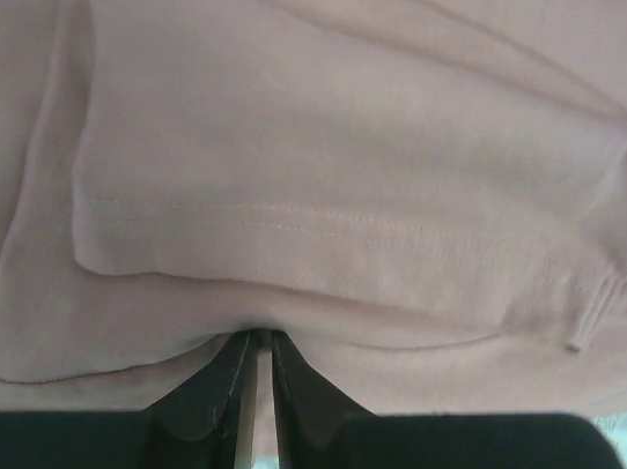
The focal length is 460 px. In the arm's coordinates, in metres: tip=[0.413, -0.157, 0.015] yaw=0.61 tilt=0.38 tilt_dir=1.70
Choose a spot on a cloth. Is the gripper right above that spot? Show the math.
Cloth: pixel (393, 183)
Going straight down, the gripper lands at: (260, 335)
Error right in the image ≈ 0.042 m
Error up in the image ≈ 0.048 m
Image right, in the arm's axes = (cos(yaw), sin(yaw)) = (cos(0.61), sin(0.61)) = (0.820, 0.573)
Image up, in the arm's axes = (-sin(yaw), cos(yaw)) = (-0.573, 0.820)
Move = error right × image right + error up × image up = 0.042 × (0.820, 0.573) + 0.048 × (-0.573, 0.820) = (0.007, 0.063) m
Target = tip + move = (0.413, -0.157) + (0.007, 0.063) = (0.420, -0.094) m
Distance to move = √(0.007² + 0.063²) = 0.063 m
Lined up (within 0.02 m)? 0.063 ≥ 0.02, so no
